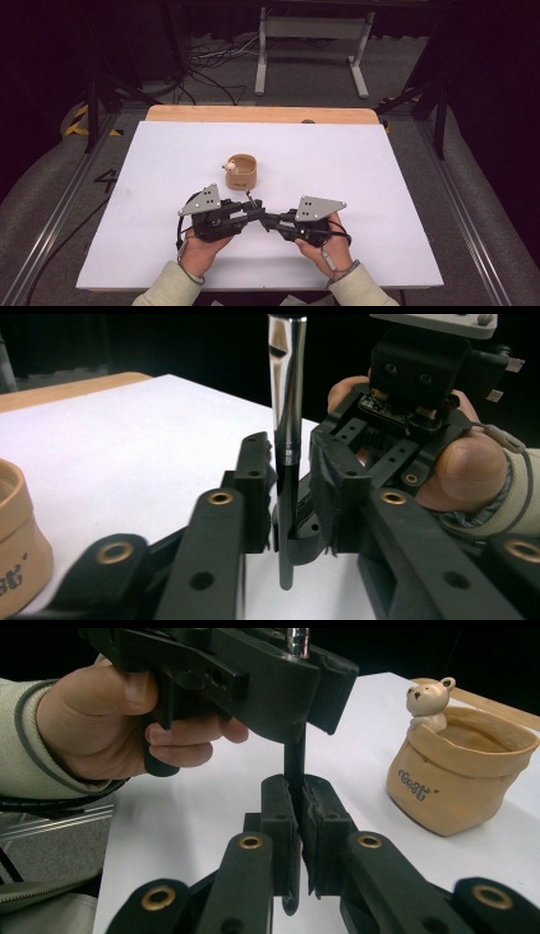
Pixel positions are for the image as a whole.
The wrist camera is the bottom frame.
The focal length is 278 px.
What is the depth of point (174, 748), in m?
0.169
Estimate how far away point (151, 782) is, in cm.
28.0
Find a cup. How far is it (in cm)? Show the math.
Location: (418, 782)
Edge pixels: (410, 815), (479, 710)
Span in the image = √((479 − 410)² + (815 − 710)²) = 126 px
True span ≈ 10.0 cm
Distance = focal length × true span ÷ span in the image = 278 × 10.0 ÷ 126 = 22.1 cm
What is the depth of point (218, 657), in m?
0.088
